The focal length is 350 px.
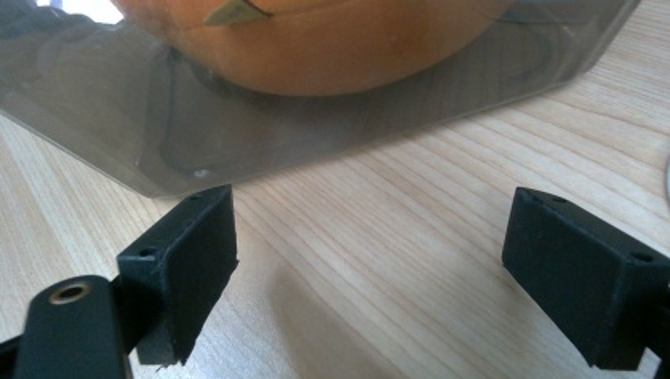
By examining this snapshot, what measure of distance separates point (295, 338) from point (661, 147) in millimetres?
134

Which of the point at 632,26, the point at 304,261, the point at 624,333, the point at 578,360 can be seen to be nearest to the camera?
the point at 624,333

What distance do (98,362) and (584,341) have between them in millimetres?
82

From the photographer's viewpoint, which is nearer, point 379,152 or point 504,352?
point 504,352

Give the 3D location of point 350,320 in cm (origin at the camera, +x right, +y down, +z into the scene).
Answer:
(0.5, 3.9, 10.3)

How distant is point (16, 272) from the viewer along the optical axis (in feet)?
0.43

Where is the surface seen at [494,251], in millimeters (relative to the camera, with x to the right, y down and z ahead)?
(49, 19, 106)

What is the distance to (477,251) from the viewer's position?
0.11 metres

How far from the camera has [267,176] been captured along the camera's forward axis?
0.448 feet

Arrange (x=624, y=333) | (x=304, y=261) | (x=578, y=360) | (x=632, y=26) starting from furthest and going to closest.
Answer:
(x=632, y=26) > (x=304, y=261) > (x=578, y=360) > (x=624, y=333)

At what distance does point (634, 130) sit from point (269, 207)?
13.1 cm

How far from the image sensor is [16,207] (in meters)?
0.15

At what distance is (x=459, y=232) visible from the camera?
0.11 metres

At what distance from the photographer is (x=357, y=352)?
98 mm

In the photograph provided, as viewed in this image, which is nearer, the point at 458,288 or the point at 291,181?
the point at 458,288

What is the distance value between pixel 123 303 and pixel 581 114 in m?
0.15

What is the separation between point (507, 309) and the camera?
3.83 inches

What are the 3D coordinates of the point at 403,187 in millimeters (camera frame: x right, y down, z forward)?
(24, -1, 123)

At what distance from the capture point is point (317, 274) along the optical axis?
0.11m

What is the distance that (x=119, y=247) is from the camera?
0.13 meters

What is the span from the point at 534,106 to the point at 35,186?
0.22m

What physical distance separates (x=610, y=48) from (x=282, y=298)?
162mm

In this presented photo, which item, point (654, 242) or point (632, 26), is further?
point (632, 26)
